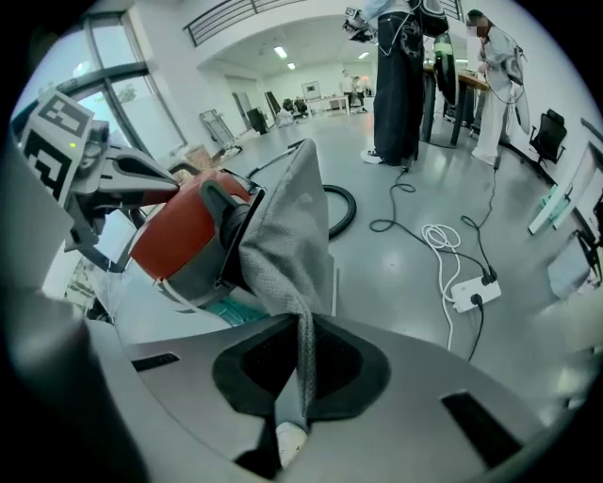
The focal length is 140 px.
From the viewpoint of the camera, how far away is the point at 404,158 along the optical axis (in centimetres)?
76.6

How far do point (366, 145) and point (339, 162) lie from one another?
1.532ft

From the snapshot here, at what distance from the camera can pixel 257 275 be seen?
0.110m

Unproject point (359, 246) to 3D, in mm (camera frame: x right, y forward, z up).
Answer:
(208, 531, -11)

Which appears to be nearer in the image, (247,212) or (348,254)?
(247,212)

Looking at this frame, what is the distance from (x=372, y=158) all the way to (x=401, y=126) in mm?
292

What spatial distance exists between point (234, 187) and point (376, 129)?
3.352ft

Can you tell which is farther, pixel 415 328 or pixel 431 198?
pixel 431 198

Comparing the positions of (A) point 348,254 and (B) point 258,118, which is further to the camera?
(B) point 258,118

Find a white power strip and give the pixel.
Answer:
[477,291]

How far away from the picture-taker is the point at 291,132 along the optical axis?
231.0cm

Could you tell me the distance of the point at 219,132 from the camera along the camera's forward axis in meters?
2.404

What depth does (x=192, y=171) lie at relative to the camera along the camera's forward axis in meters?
0.182

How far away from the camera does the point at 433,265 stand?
406 mm

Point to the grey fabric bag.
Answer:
[283,235]

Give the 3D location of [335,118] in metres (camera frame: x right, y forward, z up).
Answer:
(0.674, 2.538, 2.796)

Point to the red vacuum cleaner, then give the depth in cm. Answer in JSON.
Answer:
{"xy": [178, 226], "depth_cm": 12.9}

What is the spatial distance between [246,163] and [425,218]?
76.95 inches

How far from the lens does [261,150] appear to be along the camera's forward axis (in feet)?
6.256

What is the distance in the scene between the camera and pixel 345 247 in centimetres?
54.3
